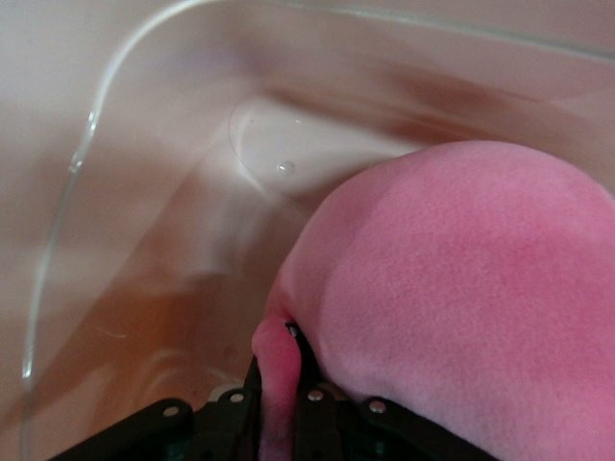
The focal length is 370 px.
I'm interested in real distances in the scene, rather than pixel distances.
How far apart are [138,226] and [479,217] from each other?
0.140m

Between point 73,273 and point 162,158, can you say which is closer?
point 73,273

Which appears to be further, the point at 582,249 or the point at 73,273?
the point at 73,273

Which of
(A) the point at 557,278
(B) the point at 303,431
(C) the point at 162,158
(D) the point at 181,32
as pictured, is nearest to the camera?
(B) the point at 303,431

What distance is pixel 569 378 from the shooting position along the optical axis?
0.098 m

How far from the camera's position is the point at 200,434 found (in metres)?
0.093

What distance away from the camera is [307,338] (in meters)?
0.128

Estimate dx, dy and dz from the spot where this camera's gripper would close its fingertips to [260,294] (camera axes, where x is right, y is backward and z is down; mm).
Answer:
(-17, -47, -24)

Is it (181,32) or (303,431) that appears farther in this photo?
(181,32)

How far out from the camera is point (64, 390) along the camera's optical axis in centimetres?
14.9

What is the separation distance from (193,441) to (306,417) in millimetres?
30

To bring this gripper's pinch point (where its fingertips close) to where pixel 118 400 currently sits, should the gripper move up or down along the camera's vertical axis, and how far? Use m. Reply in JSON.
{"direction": "down", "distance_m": 0.021}

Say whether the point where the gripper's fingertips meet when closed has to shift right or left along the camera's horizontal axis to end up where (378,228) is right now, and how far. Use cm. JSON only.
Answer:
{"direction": "right", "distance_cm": 3.4}

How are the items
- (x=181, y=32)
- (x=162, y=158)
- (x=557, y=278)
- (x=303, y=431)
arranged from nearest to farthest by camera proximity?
(x=303, y=431) < (x=557, y=278) < (x=181, y=32) < (x=162, y=158)

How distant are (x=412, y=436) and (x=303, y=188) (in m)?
0.137

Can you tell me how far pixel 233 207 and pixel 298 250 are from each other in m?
0.079

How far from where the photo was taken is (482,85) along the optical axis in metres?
0.150

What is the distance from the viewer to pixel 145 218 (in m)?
0.168

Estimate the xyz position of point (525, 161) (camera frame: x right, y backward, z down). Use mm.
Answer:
(75, -128, -24)

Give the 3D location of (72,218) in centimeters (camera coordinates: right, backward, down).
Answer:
(-8.8, -13.6, -0.5)

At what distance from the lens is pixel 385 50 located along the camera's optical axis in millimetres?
149

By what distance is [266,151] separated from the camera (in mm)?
203

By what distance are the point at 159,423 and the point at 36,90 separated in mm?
105

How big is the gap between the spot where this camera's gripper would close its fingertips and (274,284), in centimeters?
3.8

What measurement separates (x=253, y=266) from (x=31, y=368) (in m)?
0.108

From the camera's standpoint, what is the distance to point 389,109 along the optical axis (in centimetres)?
18.0

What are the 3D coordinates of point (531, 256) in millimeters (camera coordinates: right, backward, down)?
(70, -116, 8)
